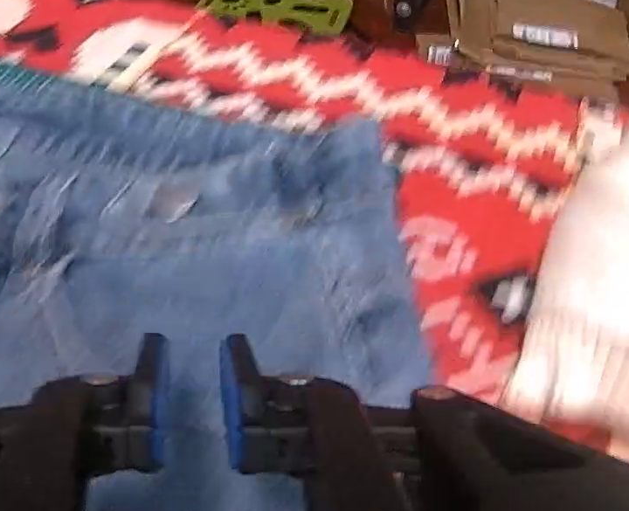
Operator: Depth of pixel (68,445) from the viewer? Use a full sentence.
Robot: Pixel (68,445) appears at a camera distance of 0.075 meters.
Operator: Depth ordering question: pixel (39,31) in front of pixel (498,224) relative to the camera? (Y/N)
Robot: N
Operator: Which has the larger depth value, pixel (419,122) or pixel (193,383)? Use a full sentence.
Robot: In terms of distance to the camera, between pixel (419,122) and pixel (193,383) the larger belongs to pixel (419,122).
Operator: Quick one: pixel (184,1) nearer the lens than pixel (393,298)? (Y/N)
Robot: N
